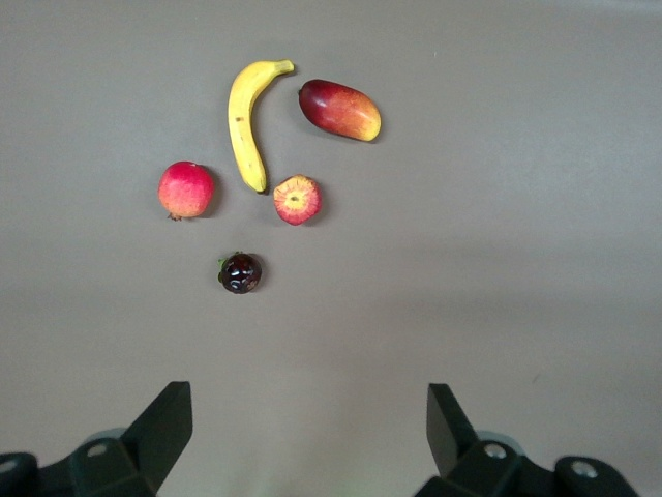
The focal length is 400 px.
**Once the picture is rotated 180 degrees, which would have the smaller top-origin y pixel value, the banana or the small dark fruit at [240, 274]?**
the small dark fruit

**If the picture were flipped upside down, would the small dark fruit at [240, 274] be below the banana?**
no

